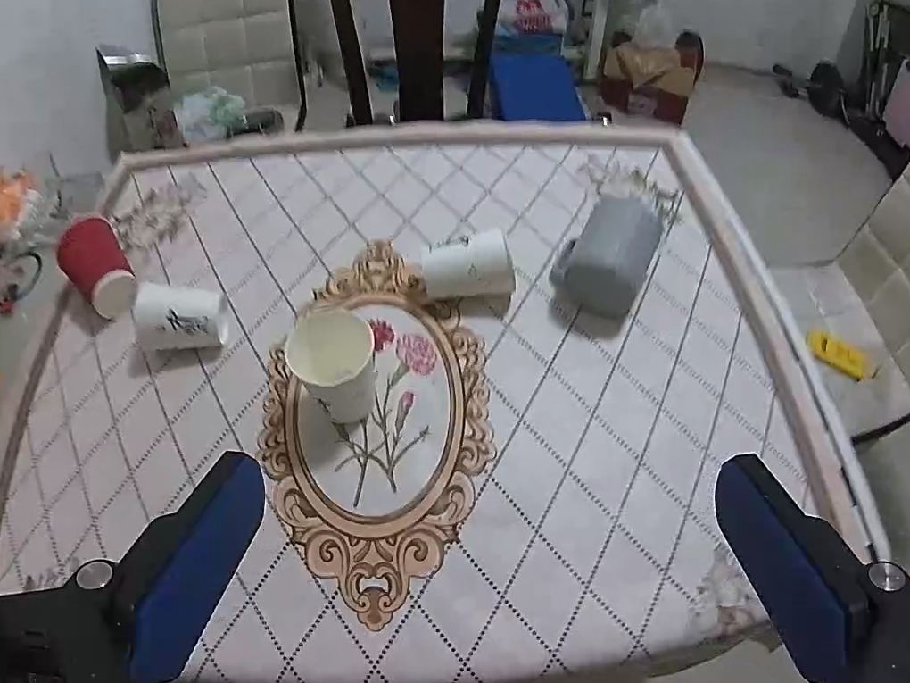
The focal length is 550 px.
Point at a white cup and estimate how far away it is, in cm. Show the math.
Pixel: (331, 344)
Opposite edges: (329, 307), (329, 416)
Apparent size = 416 - 307 = 109 px
True size ≈ 9.4 cm
Distance = focal length * true size / apparent size = 550 * 9.4 / 109 = 47.4 cm
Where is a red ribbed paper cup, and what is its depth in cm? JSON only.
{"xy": [88, 252], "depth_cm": 50.8}
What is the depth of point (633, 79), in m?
2.088
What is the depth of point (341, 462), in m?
0.455
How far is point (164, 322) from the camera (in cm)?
47.4
